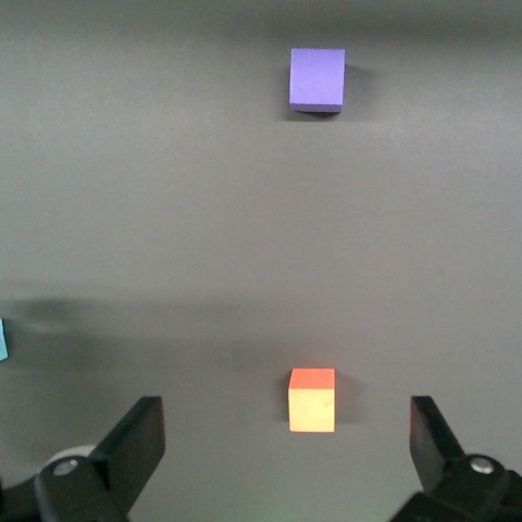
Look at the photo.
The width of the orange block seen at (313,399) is 6.2cm.
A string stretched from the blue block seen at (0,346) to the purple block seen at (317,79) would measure 57.7cm.
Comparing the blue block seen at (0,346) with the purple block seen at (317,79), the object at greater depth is the blue block.
